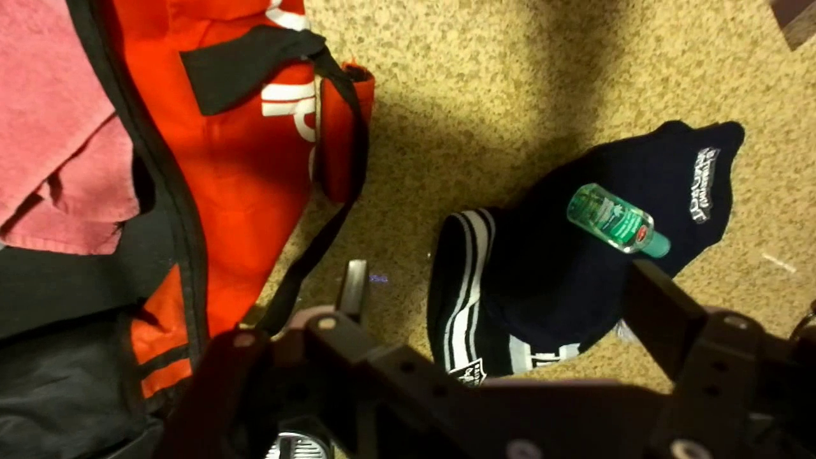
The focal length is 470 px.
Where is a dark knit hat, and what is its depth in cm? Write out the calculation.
Position in the image: (561, 268)
Endpoints: (427, 326), (731, 182)
Span in the image = √((731 - 427)² + (326 - 182)²) = 336 px
Real span ≈ 32.7 cm
Depth = focal length · real span / span in the image = 470 · 32.7 / 336 = 45.7 cm
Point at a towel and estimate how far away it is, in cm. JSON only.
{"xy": [57, 128], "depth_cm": 27.8}
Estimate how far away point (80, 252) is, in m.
0.34
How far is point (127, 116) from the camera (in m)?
0.25
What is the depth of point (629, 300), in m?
0.16
